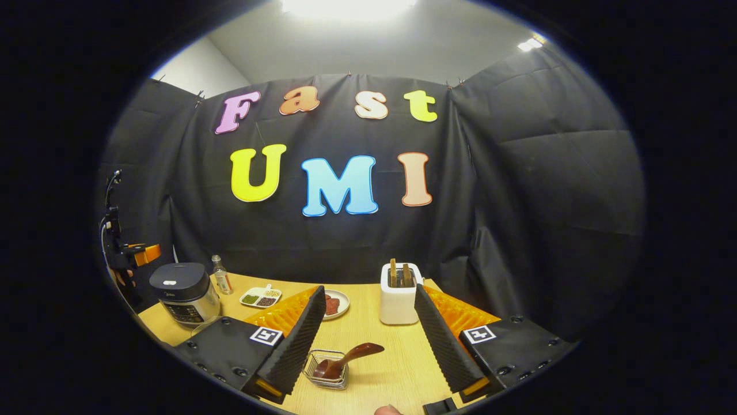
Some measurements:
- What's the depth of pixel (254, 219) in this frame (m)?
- 0.812 metres
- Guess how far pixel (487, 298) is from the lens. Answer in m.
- 0.634 metres
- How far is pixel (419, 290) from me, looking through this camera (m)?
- 0.132 metres
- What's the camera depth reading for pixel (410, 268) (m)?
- 0.535 metres
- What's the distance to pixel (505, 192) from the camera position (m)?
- 0.664 metres
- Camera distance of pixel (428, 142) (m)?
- 0.953 metres
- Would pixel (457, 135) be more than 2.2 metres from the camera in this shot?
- nope
